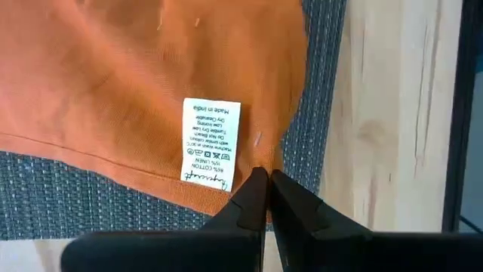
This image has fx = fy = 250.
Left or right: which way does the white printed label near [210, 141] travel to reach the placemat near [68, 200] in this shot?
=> left
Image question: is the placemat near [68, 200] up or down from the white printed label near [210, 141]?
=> down
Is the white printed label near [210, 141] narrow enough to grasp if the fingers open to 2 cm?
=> nope
